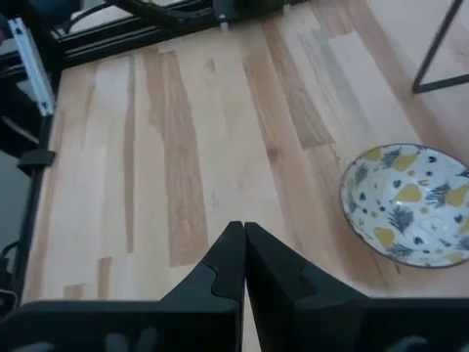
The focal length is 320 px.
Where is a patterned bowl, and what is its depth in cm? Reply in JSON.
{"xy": [416, 198], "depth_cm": 31.7}
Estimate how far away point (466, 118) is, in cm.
36.6
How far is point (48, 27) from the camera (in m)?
0.552
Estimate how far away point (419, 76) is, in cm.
38.0
